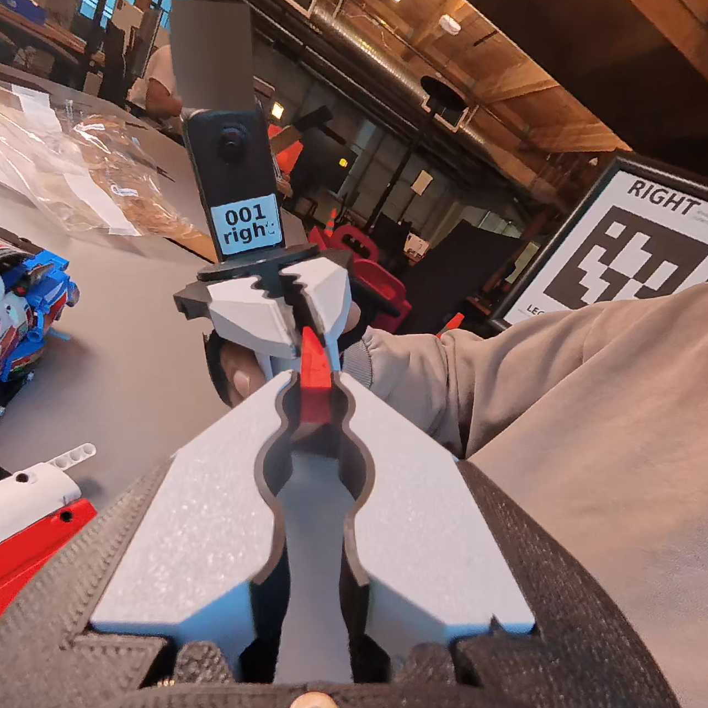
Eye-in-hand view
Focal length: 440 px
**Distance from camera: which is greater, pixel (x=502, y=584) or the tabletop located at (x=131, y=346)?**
My answer is the tabletop located at (x=131, y=346).

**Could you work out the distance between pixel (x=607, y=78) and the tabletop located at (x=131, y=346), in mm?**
The distance is about 4975mm.

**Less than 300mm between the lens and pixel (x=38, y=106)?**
No.

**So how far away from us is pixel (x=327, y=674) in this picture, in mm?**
Approximately 193mm.

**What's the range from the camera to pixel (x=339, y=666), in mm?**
200mm.

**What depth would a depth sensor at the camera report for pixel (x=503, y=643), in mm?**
Somewhere near 59mm.

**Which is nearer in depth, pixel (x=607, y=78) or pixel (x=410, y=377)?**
That's pixel (x=410, y=377).

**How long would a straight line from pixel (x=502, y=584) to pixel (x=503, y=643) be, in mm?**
About 10mm apart.

